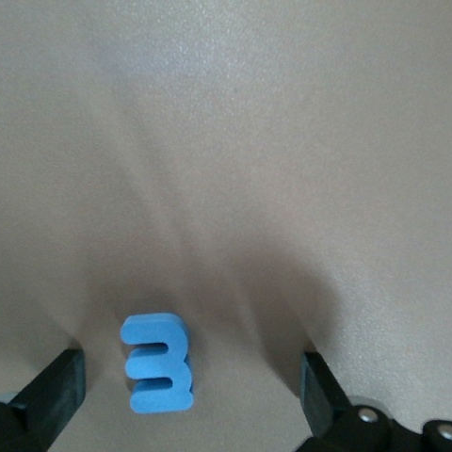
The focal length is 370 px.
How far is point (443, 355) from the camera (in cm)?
14.2
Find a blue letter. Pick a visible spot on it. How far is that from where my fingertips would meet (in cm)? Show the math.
Where the fingertips would meet: pixel (193, 368), depth ~ 16.4 cm
Blue letter: pixel (158, 363), depth ~ 13.4 cm
Ahead = object depth - fingertip depth = 13.4 - 16.4 = -3.0 cm
Right of the fingertips ~ -1.1 cm
Down from the fingertips ~ -1.3 cm
Straight-line distance = sqrt(ahead**2 + right**2 + down**2) = sqrt((-3.0)**2 + (-1.1)**2 + (-1.3)**2) = 3.4 cm
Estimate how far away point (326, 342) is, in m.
0.14
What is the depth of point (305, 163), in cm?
13.1
